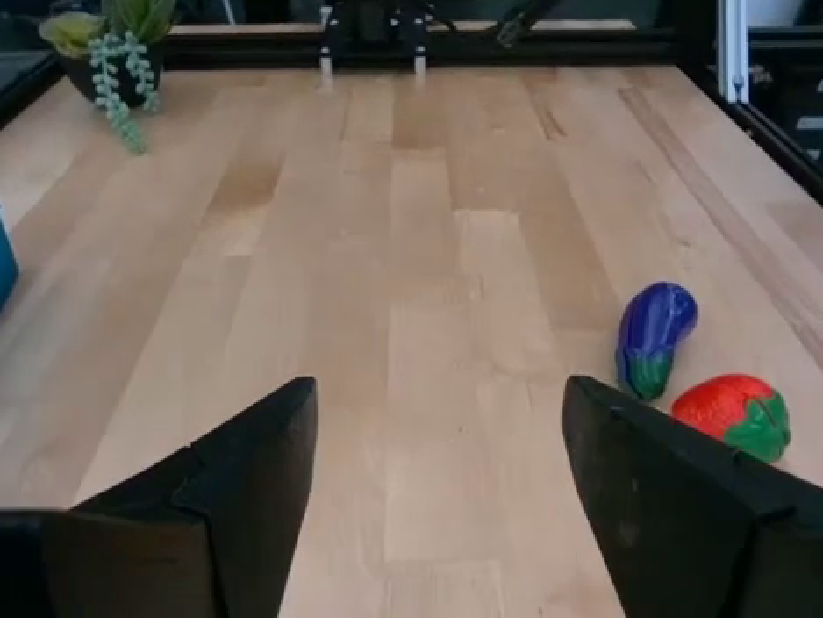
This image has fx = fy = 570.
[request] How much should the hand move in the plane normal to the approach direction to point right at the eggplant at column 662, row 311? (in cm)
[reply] Shift 13.6 cm right and 4.9 cm down.
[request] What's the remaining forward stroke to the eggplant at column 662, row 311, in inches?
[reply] The eggplant at column 662, row 311: 7.3 in.
